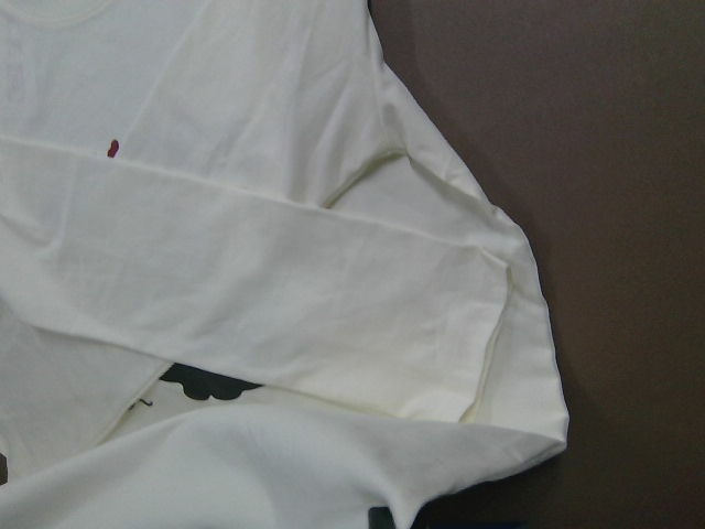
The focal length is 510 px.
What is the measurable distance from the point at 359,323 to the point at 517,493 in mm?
137

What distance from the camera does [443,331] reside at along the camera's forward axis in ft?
1.007

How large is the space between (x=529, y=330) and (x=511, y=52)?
6.06 inches

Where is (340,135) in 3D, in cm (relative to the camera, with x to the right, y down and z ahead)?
(-0.8, -7.9, 31.3)

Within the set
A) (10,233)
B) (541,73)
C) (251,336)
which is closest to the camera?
(541,73)

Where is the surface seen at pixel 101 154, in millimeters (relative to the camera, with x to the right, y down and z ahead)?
(-188, -81, 380)

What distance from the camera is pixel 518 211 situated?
28.6cm

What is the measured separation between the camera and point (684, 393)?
266 millimetres

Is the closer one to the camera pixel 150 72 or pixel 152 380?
pixel 150 72

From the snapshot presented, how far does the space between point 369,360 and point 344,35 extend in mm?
200

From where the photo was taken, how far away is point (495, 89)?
0.283 metres

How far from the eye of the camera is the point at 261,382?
35.6cm

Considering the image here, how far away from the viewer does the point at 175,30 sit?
1.136 ft

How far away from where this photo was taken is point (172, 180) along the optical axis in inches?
14.21

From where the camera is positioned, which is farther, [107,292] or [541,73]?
[107,292]

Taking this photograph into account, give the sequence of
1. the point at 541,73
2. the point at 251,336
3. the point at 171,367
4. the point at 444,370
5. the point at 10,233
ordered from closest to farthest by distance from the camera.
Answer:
the point at 541,73 → the point at 444,370 → the point at 251,336 → the point at 171,367 → the point at 10,233

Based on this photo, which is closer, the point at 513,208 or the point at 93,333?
the point at 513,208

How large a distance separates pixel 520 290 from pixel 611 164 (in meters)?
0.081

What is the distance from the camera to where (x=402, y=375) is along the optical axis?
31.9 cm

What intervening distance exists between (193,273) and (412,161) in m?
0.177

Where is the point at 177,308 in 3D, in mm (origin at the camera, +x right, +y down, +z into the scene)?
(-129, 33, 373)

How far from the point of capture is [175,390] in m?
0.383

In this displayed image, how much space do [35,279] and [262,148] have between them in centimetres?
23.6
